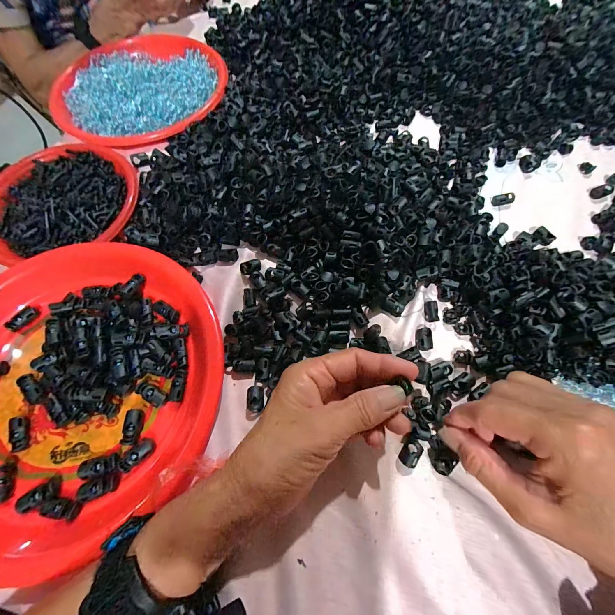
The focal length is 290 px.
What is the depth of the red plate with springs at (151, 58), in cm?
39.9
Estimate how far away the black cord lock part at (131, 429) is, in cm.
23.8
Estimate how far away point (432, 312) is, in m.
0.27
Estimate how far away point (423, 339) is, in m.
0.26
